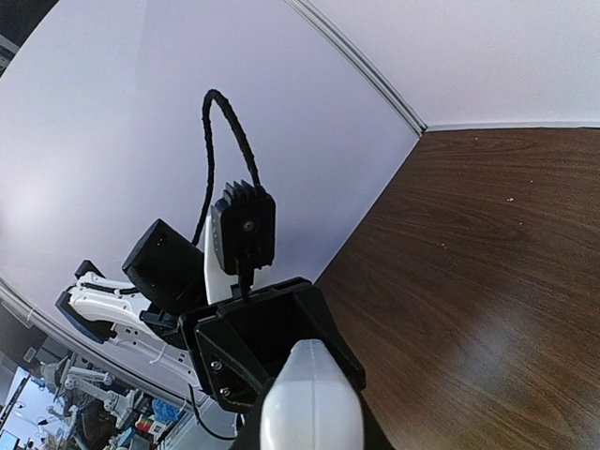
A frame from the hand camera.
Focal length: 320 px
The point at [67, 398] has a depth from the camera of 2296 mm.
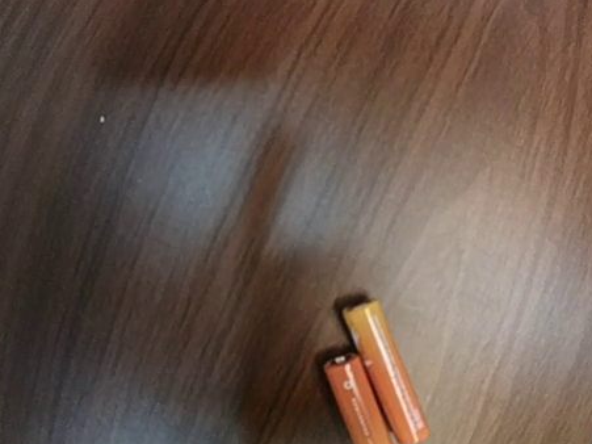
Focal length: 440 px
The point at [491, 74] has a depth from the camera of 127 mm.
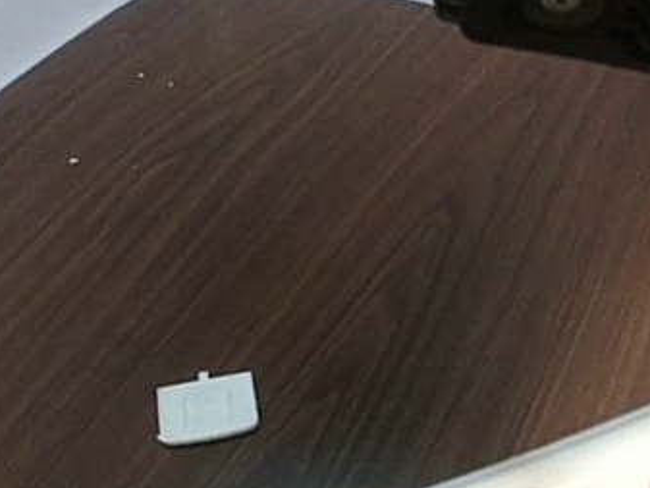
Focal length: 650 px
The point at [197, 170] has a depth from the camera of 433 mm.
